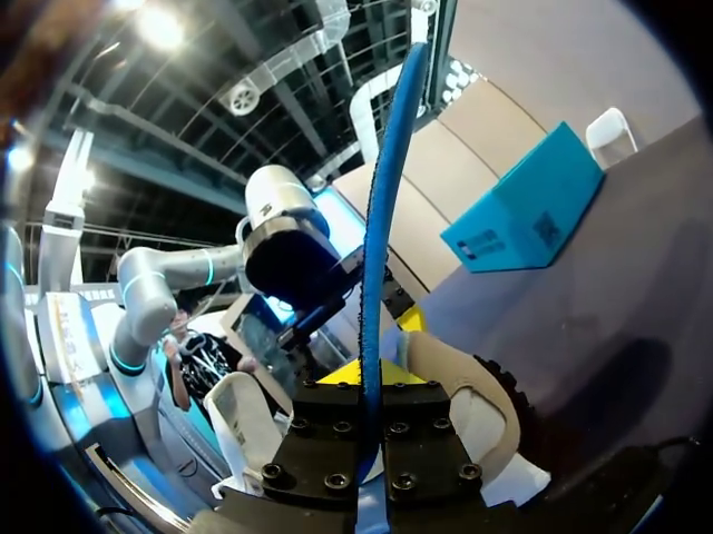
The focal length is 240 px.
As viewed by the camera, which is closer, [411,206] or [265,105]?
[411,206]

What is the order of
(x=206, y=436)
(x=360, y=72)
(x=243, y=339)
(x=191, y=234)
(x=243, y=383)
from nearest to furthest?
(x=243, y=383), (x=206, y=436), (x=243, y=339), (x=360, y=72), (x=191, y=234)

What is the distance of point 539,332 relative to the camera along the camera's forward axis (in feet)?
0.629

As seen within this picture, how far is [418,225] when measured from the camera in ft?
6.732

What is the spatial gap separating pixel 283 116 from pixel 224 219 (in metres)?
2.757

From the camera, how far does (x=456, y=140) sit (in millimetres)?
2120

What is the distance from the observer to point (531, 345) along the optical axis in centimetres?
18.7

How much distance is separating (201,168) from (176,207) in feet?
3.034

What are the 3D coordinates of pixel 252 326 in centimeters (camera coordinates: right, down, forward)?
(-135.3, 59.5, 235.1)

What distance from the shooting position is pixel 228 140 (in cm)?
338.0

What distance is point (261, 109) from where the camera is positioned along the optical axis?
10.744 feet

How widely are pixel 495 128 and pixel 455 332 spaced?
7.978 ft

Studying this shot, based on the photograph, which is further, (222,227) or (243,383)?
(222,227)

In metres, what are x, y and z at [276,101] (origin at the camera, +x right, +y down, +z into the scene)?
(-1.827, -3.290, 3.314)

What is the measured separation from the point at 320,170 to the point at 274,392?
5027 mm

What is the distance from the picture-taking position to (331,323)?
2.194 m

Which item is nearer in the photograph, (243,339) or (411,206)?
(411,206)

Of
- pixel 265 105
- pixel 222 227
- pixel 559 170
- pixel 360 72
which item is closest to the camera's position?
pixel 559 170

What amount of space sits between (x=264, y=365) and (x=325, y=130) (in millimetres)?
5037

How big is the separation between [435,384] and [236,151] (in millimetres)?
5254

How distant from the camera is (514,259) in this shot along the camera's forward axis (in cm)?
35.8

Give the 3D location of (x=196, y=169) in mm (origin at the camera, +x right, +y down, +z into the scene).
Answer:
(-3444, -2042, 3297)

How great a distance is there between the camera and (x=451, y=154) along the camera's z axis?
6.969 ft
